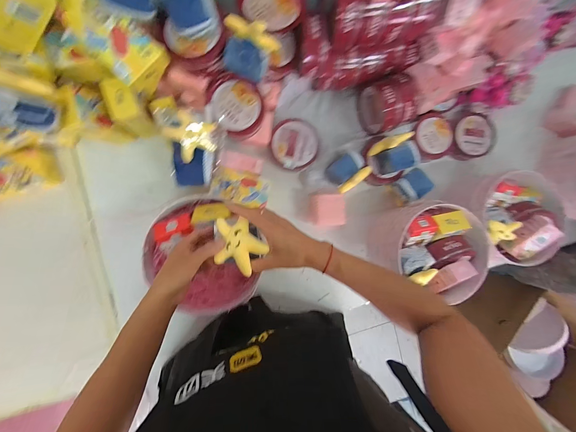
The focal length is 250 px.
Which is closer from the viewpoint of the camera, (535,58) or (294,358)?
(294,358)

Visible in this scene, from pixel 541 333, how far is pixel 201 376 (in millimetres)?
1419

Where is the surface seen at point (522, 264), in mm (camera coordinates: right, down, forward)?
(585, 122, 629)

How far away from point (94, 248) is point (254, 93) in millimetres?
500

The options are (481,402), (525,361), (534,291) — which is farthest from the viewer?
(525,361)

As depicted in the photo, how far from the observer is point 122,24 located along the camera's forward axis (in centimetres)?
37.5

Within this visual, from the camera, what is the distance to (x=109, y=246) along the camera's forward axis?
0.58 metres

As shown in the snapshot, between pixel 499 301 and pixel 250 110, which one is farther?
pixel 499 301

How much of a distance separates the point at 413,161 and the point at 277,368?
1.787 ft

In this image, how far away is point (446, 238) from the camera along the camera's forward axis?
574mm

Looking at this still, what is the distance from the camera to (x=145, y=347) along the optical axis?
13.34 inches

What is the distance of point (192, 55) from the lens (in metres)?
0.45

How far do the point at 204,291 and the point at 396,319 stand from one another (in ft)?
1.19

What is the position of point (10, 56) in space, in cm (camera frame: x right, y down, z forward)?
(-42.8, -24.6, 38.9)

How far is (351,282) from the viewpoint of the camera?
1.237ft

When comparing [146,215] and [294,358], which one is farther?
[146,215]

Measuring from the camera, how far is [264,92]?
21.68 inches

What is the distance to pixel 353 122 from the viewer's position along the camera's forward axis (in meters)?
0.67

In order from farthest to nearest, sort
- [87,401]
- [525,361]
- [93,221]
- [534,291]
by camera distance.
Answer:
[525,361], [534,291], [93,221], [87,401]

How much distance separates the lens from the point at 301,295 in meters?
0.64

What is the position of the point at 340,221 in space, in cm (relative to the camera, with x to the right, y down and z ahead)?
(12.6, 1.4, 60.9)

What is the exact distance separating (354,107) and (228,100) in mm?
332

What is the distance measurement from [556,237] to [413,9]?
58.4cm
